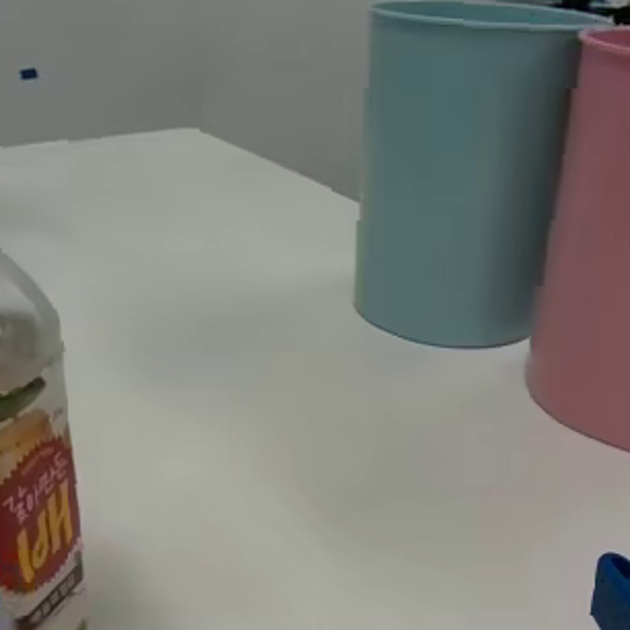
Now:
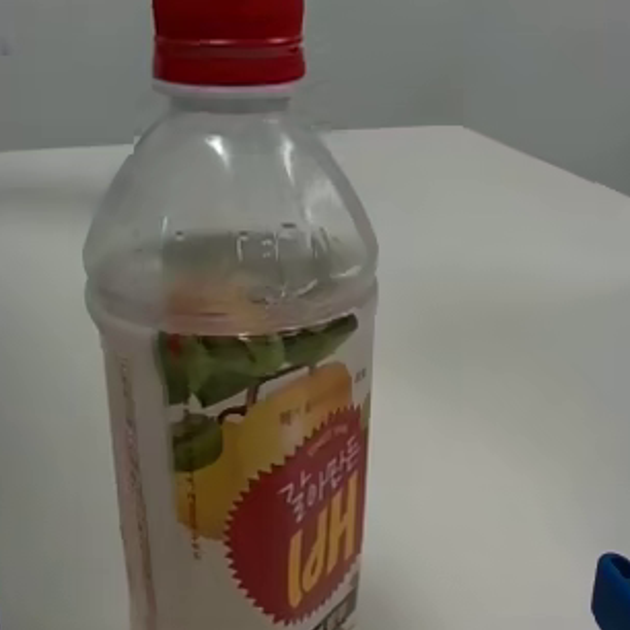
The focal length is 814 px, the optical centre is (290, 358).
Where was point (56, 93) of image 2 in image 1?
out of view
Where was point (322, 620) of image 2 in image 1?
[54, 588]
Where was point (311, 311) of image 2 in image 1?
[9, 380]
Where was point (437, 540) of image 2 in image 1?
[162, 516]
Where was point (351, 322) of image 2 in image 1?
[39, 382]
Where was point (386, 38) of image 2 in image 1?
[129, 36]
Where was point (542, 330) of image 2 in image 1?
[257, 328]
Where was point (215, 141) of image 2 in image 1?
out of view
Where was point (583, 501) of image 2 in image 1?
[277, 469]
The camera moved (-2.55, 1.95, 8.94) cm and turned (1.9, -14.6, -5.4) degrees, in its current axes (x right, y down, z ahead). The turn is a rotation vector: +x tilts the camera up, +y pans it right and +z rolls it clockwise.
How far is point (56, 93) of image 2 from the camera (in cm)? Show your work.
In image 1: out of view, so can't triangulate
Depth ≈ 134.2 cm
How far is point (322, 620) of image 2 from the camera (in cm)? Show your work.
In image 1: (54, 588)
Lens distortion: small
Without the rotation = (54, 588) rotated by (-1.9, 14.6, 5.4) degrees = (245, 594)
Disparity in x = 245 - 322 = -77 px
Pixels from centre = 245 - 290 = -45 px
Depth = (focal length × move right - pixels from centre × move ahead) / disparity = (814 × (-2.55) - (-45) × 8.94) / (-77) = (-2075.7 - (-402.3)) / (-77) = -1673.4 / (-77) = 21.7 cm
